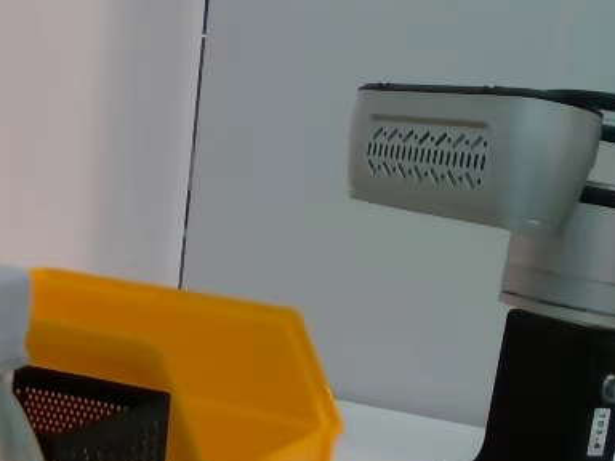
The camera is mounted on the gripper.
| spatial distance the surface at (217, 440) to the surface at (474, 364) | 31.7 cm. |
| spatial distance the bin at (220, 380) to the surface at (215, 216) | 33.1 cm. |
| spatial distance the surface at (64, 0) to the surface at (8, 308) | 55.5 cm. |
| spatial distance the surface at (255, 400) to the surface at (111, 436) | 20.0 cm. |
